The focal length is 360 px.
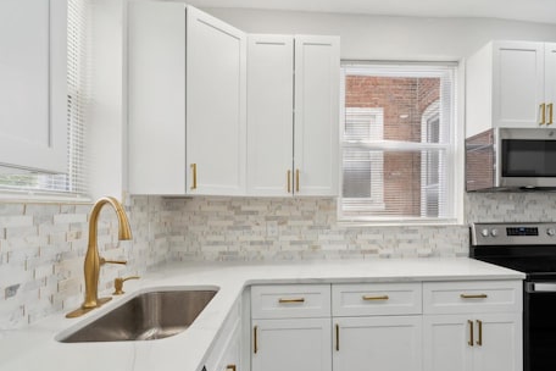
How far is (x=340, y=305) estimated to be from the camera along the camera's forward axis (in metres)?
1.97

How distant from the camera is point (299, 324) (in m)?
1.96

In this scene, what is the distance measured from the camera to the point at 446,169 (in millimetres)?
2696

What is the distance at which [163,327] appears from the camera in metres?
1.74

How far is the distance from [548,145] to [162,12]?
8.26 feet

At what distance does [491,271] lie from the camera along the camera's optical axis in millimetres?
1993

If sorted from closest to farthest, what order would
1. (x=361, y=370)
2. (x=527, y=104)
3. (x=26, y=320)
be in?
1. (x=26, y=320)
2. (x=361, y=370)
3. (x=527, y=104)

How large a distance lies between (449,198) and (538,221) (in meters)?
0.69

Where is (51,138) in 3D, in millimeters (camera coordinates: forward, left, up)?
(814, 476, 96)

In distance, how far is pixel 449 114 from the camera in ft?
8.97

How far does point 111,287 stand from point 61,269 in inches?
14.6

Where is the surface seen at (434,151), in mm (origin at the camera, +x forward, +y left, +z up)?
(2728, -1247, 263)

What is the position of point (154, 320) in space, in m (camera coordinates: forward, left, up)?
(1.75, 0.60, -0.66)

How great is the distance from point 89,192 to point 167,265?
2.56 feet

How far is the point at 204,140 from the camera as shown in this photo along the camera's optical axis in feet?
6.98

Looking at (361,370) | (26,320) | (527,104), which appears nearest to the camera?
(26,320)

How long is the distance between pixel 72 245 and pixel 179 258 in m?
1.14

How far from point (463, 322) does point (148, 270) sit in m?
1.93

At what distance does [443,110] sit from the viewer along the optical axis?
9.02 feet

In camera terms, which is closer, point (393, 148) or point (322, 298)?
point (322, 298)

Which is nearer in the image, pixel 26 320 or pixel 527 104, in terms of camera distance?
pixel 26 320

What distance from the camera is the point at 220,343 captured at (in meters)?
1.29

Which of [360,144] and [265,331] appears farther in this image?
[360,144]
